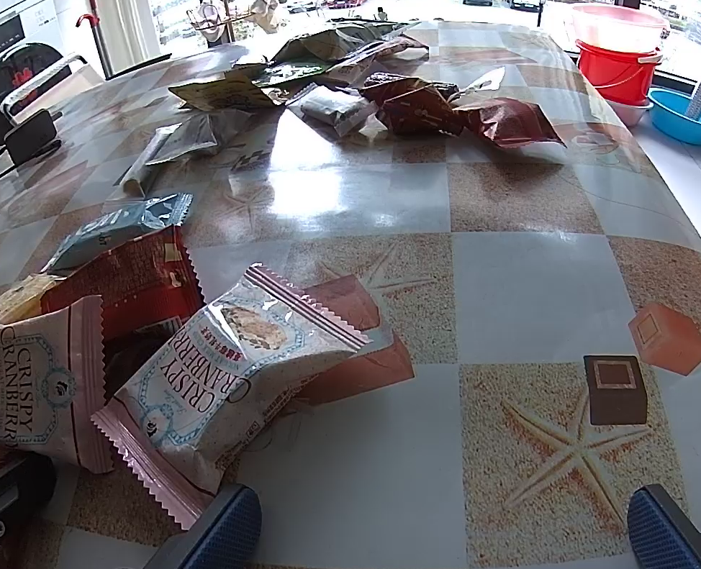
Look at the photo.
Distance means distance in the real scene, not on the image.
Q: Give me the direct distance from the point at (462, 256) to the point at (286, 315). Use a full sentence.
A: Between the point at (462, 256) and the point at (286, 315), the distance is 0.069 metres.
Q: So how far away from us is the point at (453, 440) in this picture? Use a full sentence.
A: From the viewpoint of this photo, the point at (453, 440) is 0.111 metres away.
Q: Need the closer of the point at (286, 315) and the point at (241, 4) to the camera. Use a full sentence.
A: Between the point at (286, 315) and the point at (241, 4), the one closer to the camera is the point at (286, 315).
